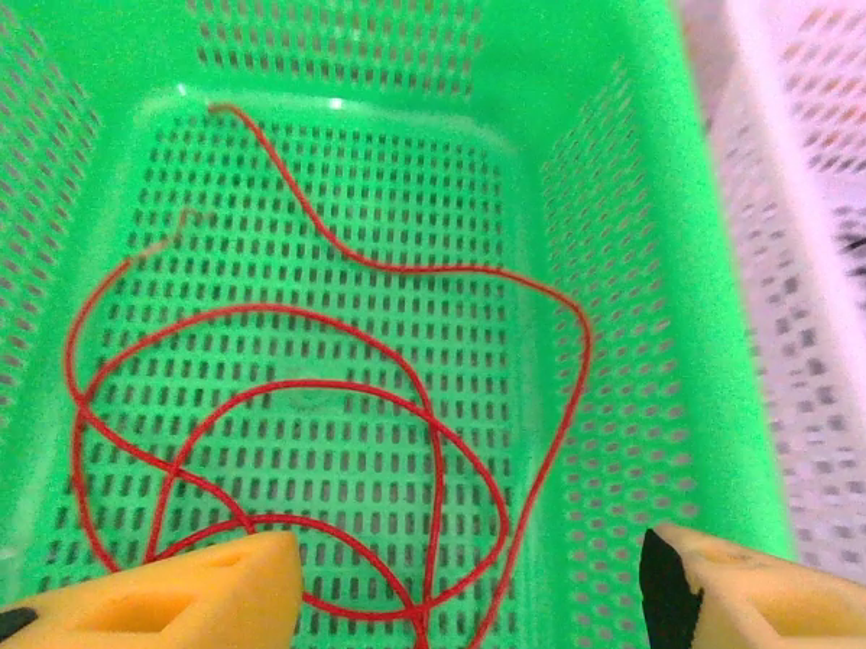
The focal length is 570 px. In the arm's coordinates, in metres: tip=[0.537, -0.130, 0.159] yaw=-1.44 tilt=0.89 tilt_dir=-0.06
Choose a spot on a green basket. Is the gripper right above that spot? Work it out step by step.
Green basket: at (518, 136)
Spot straight below the gripper: (393, 582)
Error right in the image: about 0.054 m
Error up in the image: about 0.209 m
Image right, in the arm's axes = (cos(yaw), sin(yaw)) = (cos(-1.44), sin(-1.44)) = (0.130, -0.991)
Image up, in the arm's axes = (-sin(yaw), cos(yaw)) = (0.991, 0.130)
Move = error right * image right + error up * image up = 0.054 * (0.130, -0.991) + 0.209 * (0.991, 0.130) = (0.214, -0.026) m
Target = tip + move = (0.537, -0.130) + (0.214, -0.026) = (0.751, -0.156) m
Distance to move = sqrt(0.214^2 + (-0.026)^2) = 0.216 m
Lined up (within 0.02 m)? 0.216 >= 0.02, so no
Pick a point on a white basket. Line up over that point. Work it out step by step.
White basket: at (817, 101)
Spot straight below the gripper: (393, 582)
Error right in the image: about 0.197 m
Error up in the image: about 0.218 m
Image right, in the arm's axes = (cos(yaw), sin(yaw)) = (cos(-1.44), sin(-1.44)) = (0.130, -0.991)
Image up, in the arm's axes = (-sin(yaw), cos(yaw)) = (0.991, 0.130)
Move = error right * image right + error up * image up = 0.197 * (0.130, -0.991) + 0.218 * (0.991, 0.130) = (0.242, -0.167) m
Target = tip + move = (0.537, -0.130) + (0.242, -0.167) = (0.779, -0.297) m
Distance to move = sqrt(0.242^2 + (-0.167)^2) = 0.294 m
Already lined up (within 0.02 m)? 0.294 >= 0.02, so no
